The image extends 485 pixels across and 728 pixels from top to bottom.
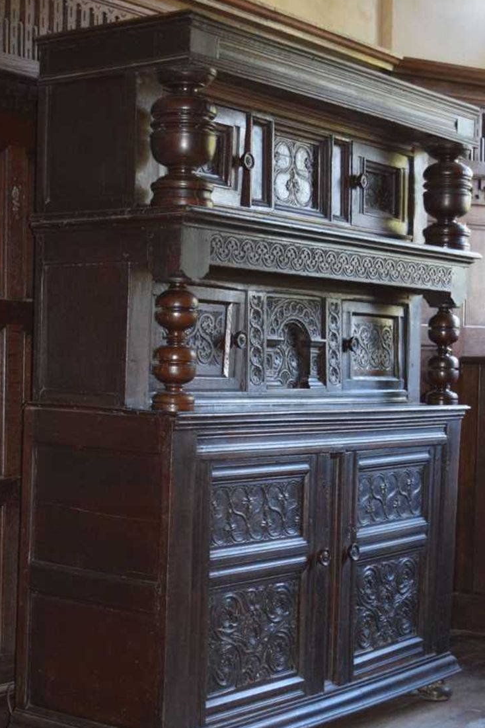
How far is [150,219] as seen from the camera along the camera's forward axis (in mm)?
3704

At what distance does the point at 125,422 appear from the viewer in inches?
148

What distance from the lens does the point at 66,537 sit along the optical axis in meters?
3.91

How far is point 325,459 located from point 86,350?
0.91m

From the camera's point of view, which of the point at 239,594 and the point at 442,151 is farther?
the point at 442,151

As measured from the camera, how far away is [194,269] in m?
3.69

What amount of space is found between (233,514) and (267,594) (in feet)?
1.08

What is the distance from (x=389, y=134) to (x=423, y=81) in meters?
1.36

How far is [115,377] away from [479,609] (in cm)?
287

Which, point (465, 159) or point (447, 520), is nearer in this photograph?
point (447, 520)

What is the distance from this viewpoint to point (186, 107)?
3.69 metres

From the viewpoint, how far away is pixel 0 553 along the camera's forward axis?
13.8 ft

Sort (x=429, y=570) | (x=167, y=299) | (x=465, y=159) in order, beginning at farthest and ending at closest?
(x=465, y=159) > (x=429, y=570) > (x=167, y=299)

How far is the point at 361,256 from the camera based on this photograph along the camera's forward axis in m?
4.45

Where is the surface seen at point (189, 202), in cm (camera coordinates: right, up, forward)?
(-15, 46, 370)

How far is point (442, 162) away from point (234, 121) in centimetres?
115

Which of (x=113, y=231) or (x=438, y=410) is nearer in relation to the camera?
(x=113, y=231)

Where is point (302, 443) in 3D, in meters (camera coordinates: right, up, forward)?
(0.19, -0.25, 4.17)

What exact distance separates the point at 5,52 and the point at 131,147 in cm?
60

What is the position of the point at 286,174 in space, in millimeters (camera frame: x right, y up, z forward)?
(149, 642, 4438)

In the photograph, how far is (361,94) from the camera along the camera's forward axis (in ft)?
14.6

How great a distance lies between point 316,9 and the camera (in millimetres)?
5630

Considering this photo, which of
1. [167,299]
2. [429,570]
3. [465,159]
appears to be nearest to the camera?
[167,299]
